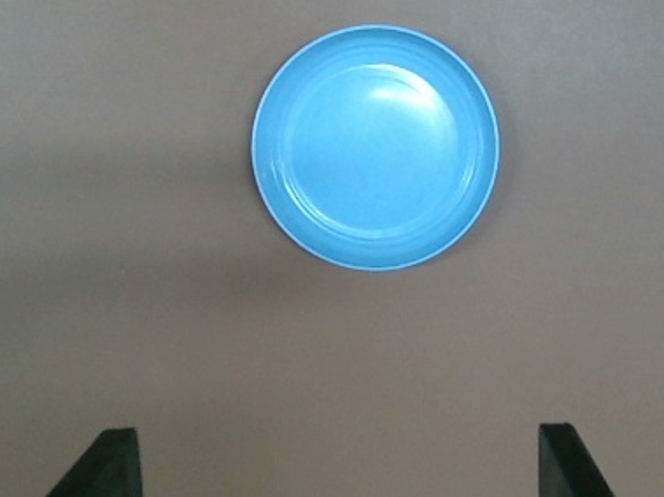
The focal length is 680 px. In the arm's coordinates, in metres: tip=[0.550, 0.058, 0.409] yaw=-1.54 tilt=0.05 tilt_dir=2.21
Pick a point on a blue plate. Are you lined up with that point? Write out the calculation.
Blue plate: pixel (375, 132)
Going straight down, the gripper lands at: (387, 190)
Offset right in the picture ≈ -0.009 m
Offset up in the picture ≈ 0.048 m
Picture right, in the arm's axes = (cos(yaw), sin(yaw)) = (cos(-1.54), sin(-1.54)) = (0.031, -1.000)
Picture up, in the arm's axes = (-sin(yaw), cos(yaw)) = (1.000, 0.031)
Move = offset right × picture right + offset up × picture up = -0.009 × (0.031, -1.000) + 0.048 × (1.000, 0.031) = (0.048, 0.010) m
Goal = tip + move = (0.550, 0.058) + (0.048, 0.010) = (0.598, 0.068) m
Distance to move = √(0.048² + 0.010²) = 0.049 m
Lined up (within 0.02 m)? 0.049 ≥ 0.02, so no
